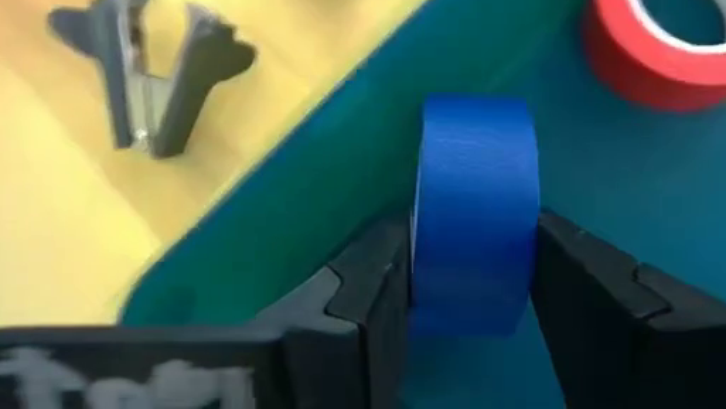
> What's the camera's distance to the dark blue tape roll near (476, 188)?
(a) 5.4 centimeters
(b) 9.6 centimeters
b
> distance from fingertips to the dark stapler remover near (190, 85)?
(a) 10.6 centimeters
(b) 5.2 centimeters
a
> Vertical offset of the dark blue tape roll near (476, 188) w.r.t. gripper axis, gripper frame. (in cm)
up: 1.5 centimeters
